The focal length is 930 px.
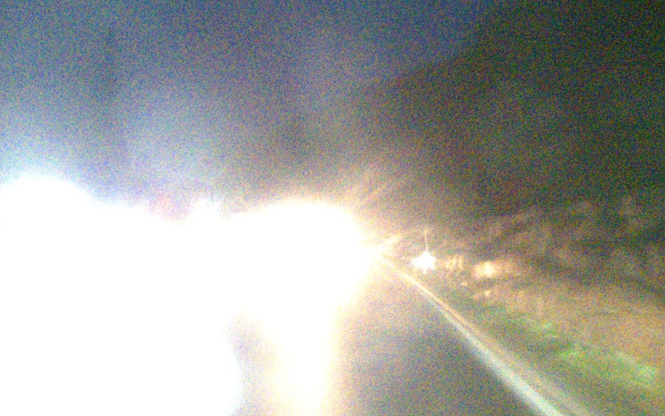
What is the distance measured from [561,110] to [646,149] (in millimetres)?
11479

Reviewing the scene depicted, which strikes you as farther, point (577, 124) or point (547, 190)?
point (547, 190)

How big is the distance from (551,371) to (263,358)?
13.0ft

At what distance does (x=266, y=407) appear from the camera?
8.76 metres

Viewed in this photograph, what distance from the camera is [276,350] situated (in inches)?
507

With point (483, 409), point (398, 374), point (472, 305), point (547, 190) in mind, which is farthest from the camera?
point (547, 190)

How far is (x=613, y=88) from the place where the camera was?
2671 cm

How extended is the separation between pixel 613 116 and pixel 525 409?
20594mm

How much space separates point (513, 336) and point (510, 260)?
232 inches

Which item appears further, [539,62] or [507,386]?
[539,62]

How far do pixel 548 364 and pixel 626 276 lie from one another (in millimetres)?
1420

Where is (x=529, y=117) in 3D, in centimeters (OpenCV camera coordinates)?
(1056, -464, 4962)

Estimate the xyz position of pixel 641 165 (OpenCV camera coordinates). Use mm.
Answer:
(7626, -1008, 22712)

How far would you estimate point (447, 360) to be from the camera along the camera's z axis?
1205 centimetres

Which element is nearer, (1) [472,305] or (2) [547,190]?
(1) [472,305]

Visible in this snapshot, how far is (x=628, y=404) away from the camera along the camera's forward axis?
821 centimetres

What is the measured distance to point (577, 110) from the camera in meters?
29.9

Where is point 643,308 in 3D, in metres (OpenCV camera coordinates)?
(3.46, 1.07, 10.17)

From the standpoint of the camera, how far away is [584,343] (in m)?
12.2

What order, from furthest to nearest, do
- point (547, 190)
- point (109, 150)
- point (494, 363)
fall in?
1. point (109, 150)
2. point (547, 190)
3. point (494, 363)

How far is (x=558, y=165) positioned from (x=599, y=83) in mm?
10555

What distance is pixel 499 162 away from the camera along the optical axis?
171 feet

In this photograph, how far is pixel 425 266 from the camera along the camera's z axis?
37610mm
